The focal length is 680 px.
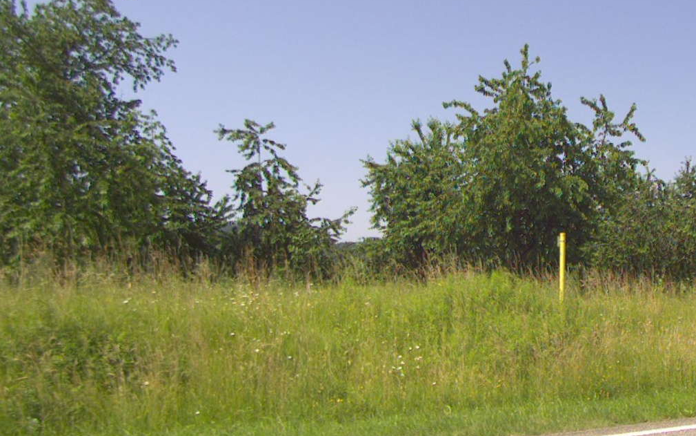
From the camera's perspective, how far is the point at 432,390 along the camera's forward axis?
8.68 metres

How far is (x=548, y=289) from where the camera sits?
42.1 ft

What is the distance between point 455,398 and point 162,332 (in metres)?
3.84

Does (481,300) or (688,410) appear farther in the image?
(481,300)

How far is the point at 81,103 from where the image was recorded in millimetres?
22959

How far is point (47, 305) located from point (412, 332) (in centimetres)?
478

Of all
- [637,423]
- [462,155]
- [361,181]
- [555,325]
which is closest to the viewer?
[637,423]

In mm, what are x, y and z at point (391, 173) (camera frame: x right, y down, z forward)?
(1874, -1781, 28813)

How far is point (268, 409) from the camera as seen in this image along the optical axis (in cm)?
795

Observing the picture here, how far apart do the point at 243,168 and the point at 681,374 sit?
19.1 meters

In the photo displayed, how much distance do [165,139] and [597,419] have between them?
1157 inches

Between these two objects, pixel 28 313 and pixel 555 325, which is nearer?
pixel 28 313

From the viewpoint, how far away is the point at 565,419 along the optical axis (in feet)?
22.8

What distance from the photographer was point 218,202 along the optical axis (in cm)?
3320

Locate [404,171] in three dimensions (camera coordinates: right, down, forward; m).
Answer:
(2.43, -1.86, 28.92)

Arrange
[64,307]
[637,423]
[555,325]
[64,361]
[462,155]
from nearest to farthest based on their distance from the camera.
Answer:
[637,423] → [64,361] → [64,307] → [555,325] → [462,155]

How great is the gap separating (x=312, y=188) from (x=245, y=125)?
30.8 ft

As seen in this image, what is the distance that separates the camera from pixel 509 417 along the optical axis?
6.95 m

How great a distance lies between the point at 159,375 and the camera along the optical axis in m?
8.25

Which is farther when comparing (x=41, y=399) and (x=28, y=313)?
(x=28, y=313)

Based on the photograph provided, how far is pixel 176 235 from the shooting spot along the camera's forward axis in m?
31.9

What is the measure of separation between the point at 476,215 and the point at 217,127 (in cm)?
1147

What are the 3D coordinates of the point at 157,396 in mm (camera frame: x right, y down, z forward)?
(-2062, 1899, 7756)
